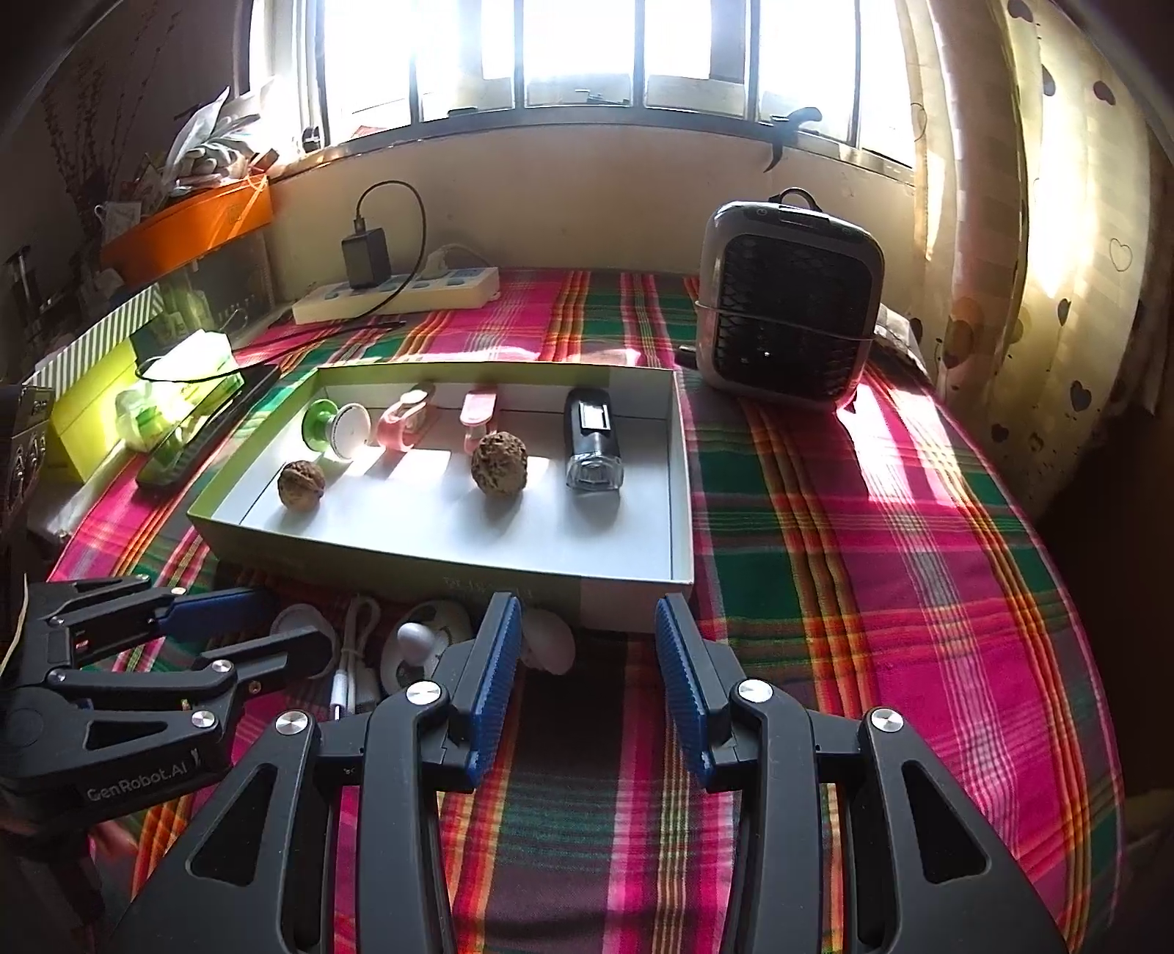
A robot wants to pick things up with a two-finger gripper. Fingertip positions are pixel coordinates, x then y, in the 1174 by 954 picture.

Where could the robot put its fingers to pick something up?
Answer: [[271, 521], [345, 476]]

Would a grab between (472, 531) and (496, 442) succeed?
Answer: No

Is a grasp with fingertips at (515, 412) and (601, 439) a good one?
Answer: No

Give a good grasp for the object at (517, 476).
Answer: [[466, 474], [541, 490]]

